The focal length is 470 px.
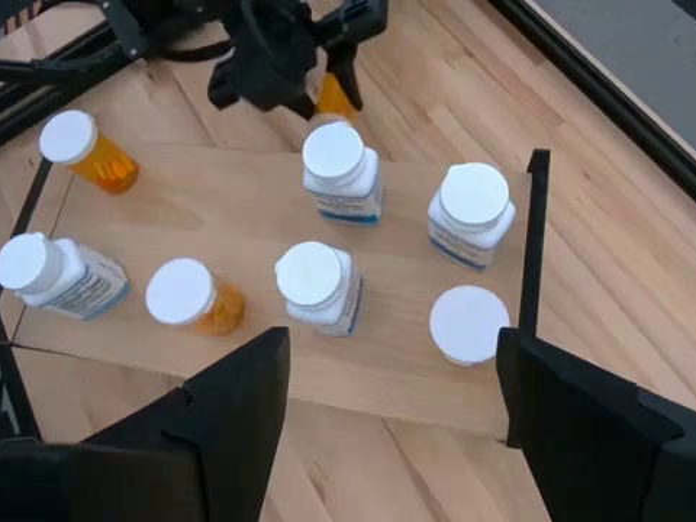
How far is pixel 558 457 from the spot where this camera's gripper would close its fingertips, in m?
0.041

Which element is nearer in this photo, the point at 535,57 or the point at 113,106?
the point at 535,57

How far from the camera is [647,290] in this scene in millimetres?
456

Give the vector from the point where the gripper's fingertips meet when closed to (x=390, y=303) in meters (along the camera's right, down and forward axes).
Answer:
(0.020, 0.013, 0.239)

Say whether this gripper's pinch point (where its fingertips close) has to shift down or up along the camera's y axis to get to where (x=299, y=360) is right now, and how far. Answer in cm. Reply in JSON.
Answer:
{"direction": "down", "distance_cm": 5.4}

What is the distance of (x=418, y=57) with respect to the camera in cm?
58.5

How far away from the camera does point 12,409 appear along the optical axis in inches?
20.91

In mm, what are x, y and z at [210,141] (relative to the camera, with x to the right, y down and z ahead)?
(-174, -152, 599)

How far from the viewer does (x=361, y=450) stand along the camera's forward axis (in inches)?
18.06

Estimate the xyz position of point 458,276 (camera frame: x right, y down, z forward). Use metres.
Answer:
(0.082, 0.011, 0.345)

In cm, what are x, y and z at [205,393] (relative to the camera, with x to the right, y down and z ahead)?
(-2.2, 2.0, 7.2)

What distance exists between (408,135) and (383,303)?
27.6 cm

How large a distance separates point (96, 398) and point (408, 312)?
15.17 inches

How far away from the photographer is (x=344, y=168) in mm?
295

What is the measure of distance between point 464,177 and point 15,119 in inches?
26.03

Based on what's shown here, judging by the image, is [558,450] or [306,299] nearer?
[558,450]

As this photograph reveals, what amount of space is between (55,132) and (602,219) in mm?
509

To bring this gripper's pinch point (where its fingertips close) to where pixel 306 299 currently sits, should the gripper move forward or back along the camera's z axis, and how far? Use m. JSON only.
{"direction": "forward", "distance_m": 0.162}

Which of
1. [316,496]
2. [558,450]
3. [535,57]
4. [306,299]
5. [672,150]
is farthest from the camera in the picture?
[535,57]

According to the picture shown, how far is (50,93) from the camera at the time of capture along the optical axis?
65.4 centimetres

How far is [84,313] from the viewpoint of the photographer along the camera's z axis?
1.229 ft

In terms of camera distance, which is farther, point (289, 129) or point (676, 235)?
point (289, 129)

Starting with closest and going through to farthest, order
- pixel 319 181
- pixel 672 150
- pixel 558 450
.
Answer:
1. pixel 558 450
2. pixel 319 181
3. pixel 672 150

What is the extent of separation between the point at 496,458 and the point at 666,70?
4.949 ft

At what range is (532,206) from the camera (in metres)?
0.320

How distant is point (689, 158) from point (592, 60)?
0.154 metres

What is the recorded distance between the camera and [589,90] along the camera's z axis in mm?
525
